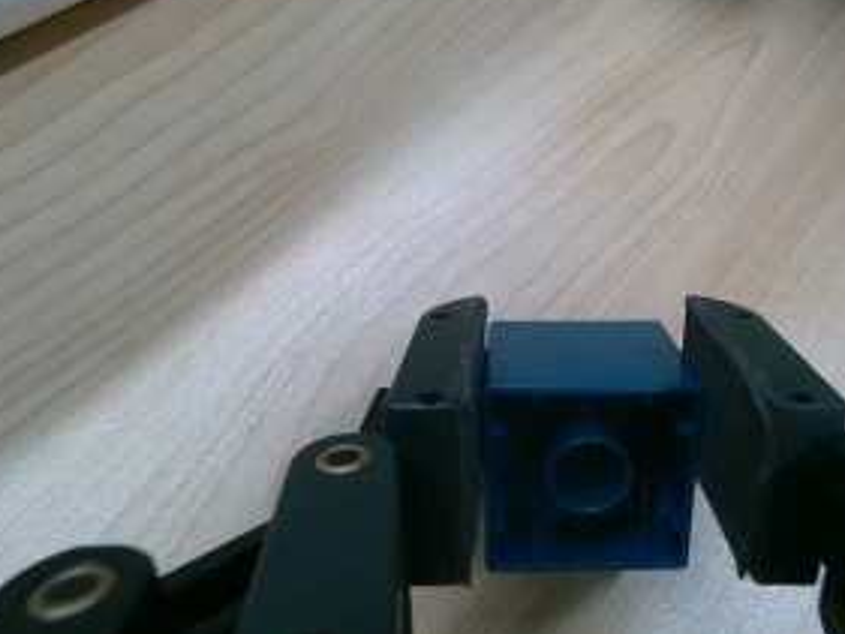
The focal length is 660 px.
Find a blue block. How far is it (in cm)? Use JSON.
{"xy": [593, 392], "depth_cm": 8.2}
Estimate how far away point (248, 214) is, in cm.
13.8
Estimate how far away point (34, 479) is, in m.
0.11
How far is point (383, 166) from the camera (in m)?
0.15
